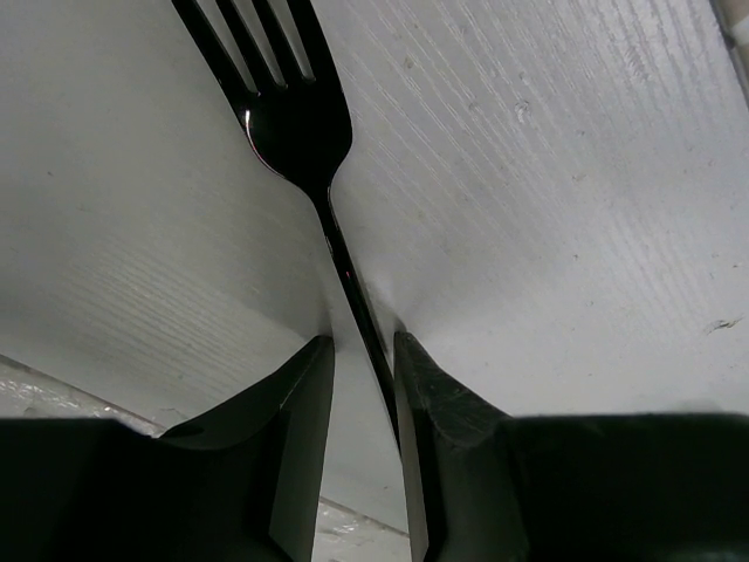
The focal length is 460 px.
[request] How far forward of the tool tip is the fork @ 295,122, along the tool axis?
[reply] 0.007 meters
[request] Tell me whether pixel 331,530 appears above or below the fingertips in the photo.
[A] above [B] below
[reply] B
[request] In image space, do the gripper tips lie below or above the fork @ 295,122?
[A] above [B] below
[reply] B
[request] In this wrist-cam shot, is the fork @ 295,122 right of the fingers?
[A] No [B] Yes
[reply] A
